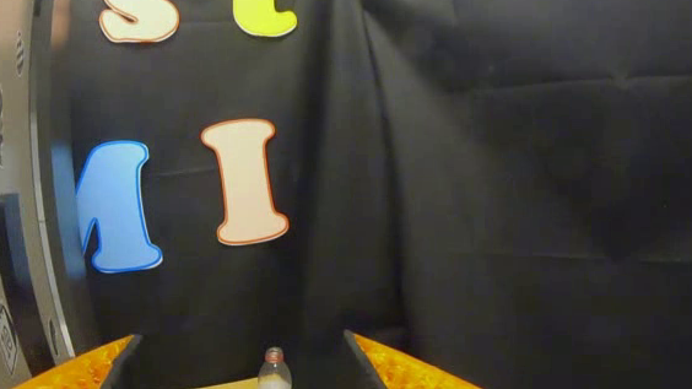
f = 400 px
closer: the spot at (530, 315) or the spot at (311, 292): spot at (530, 315)
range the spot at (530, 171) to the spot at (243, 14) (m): 0.757
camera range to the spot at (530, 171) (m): 0.738
